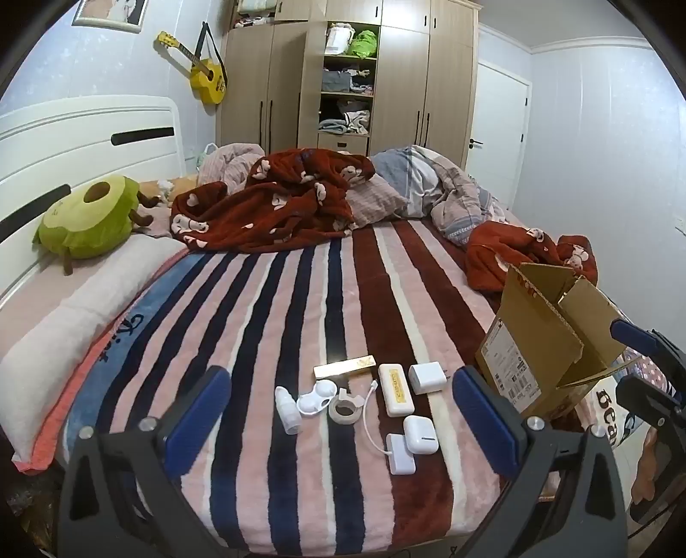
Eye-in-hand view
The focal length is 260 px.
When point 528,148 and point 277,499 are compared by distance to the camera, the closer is point 277,499.
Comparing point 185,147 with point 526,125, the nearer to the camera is point 185,147.
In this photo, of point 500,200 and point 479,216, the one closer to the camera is point 479,216.
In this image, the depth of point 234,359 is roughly 0.37m.
